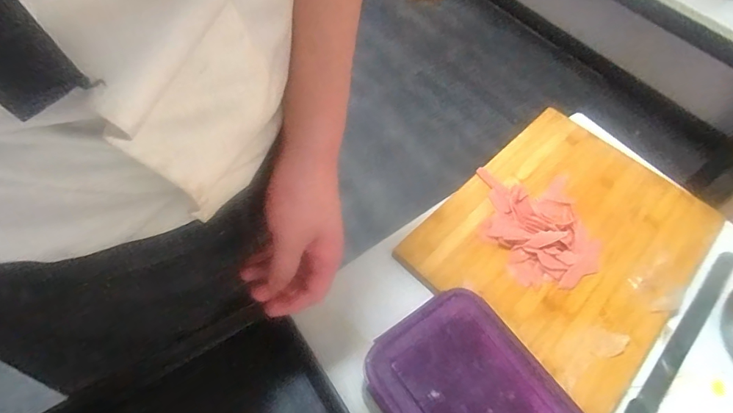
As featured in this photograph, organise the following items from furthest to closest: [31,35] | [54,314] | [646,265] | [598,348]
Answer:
[646,265], [598,348], [54,314], [31,35]

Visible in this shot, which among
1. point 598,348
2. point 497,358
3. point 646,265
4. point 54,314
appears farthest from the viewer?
point 646,265

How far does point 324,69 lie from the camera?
1.170ft

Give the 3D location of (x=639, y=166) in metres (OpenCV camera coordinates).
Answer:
(0.427, -0.064, 0.743)

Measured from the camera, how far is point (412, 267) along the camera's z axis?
0.613 m

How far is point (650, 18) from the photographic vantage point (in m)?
1.661

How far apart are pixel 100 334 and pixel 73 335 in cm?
2.0

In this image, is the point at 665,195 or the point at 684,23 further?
the point at 684,23

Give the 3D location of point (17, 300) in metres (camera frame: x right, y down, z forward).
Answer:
(-0.263, 0.071, 0.348)

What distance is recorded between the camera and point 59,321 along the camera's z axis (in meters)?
0.373

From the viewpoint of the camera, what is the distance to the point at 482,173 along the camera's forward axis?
0.691m

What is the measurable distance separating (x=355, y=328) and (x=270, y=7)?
382 millimetres

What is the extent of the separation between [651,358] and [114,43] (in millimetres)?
649

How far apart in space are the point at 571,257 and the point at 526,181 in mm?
138

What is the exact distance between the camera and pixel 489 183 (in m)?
0.684

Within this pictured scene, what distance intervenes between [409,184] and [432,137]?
237 mm

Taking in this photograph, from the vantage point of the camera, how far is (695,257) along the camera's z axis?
2.093 ft

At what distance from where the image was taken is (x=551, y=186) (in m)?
0.701

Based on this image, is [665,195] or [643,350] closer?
[643,350]

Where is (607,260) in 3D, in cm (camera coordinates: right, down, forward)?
(31.4, 7.0, 62.5)

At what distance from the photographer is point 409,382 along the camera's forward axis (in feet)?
1.404

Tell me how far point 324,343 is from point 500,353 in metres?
0.188

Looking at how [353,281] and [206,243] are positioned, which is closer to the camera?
[206,243]
